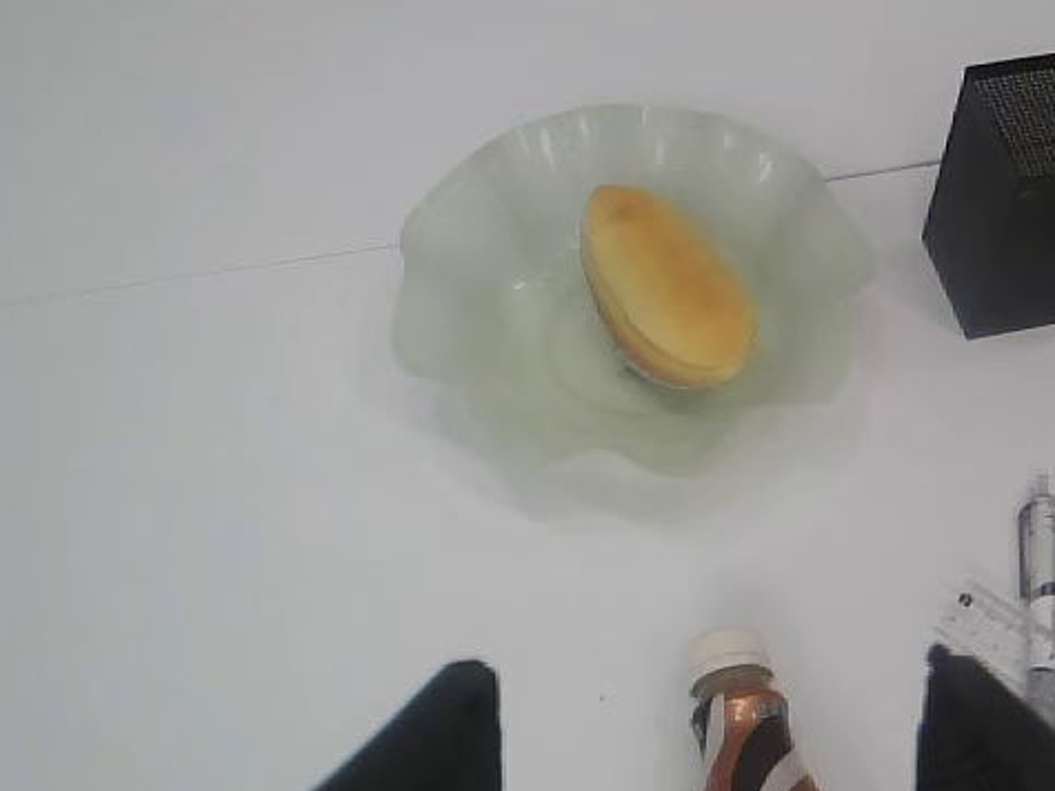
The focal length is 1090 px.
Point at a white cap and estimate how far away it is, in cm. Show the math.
Pixel: (725, 649)
Opposite edges: (689, 660), (765, 645)
Span in pixels = √((765 − 689)² + (660 − 645)²) = 77 px
Real span ≈ 3.0 cm
Distance from the camera = focal length × real span / span in pixels = 1090 × 3.0 / 77 = 42.5 cm
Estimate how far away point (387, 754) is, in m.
0.095
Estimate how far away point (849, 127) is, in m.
0.623
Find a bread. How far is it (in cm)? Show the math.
Pixel: (676, 307)
Opposite edges: (604, 323), (713, 250)
Span in pixels = √((713 − 604)² + (323 − 250)²) = 131 px
Real span ≈ 6.0 cm
Distance from the camera = focal length × real span / span in pixels = 1090 × 6.0 / 131 = 49.9 cm
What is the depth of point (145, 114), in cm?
62.3
